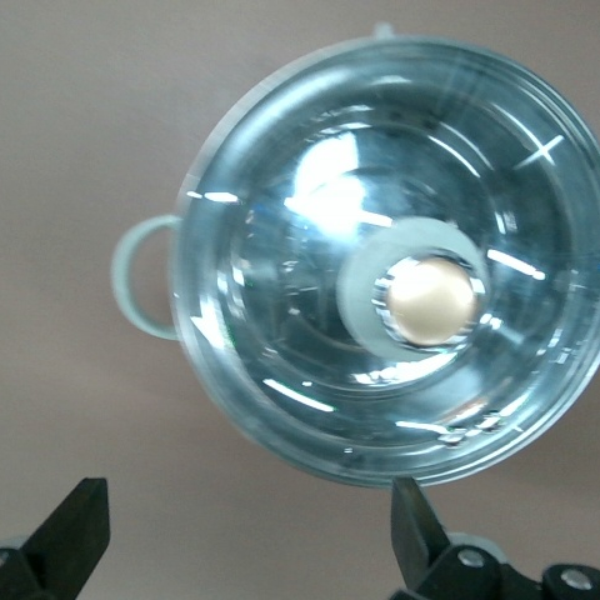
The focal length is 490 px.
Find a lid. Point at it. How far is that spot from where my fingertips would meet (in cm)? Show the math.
Where the fingertips would meet: pixel (251, 488), depth ≈ 16.4 cm
Lid: pixel (398, 259), depth ≈ 20.7 cm
Forward = object depth - fingertip depth = 20.7 - 16.4 = 4.3 cm
Right of the fingertips ≈ 6.0 cm
Down from the fingertips ≈ -8.2 cm
Distance = √(forward² + right² + down²) = √(4.3² + 6.0² + (-8.2)²) = 11.0 cm
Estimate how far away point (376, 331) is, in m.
0.220
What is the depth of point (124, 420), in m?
0.418
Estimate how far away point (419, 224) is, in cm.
21.9
